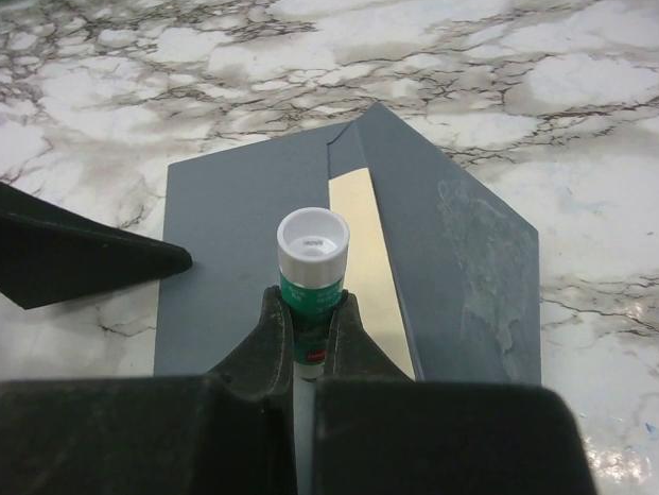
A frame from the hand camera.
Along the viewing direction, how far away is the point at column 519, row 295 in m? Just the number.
0.166
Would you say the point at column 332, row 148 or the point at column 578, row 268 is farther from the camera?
point at column 332, row 148
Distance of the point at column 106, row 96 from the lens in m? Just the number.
0.290
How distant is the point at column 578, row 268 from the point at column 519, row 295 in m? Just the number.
0.029
